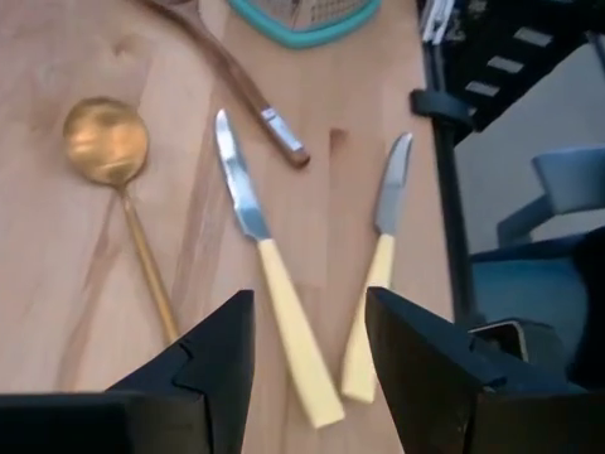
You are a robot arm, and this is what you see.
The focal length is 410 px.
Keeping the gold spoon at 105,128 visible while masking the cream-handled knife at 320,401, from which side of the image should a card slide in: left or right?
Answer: Right.
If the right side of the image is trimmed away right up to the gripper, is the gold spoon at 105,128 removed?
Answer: No.
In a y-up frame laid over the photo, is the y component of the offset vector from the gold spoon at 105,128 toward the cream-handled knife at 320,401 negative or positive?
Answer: Negative.
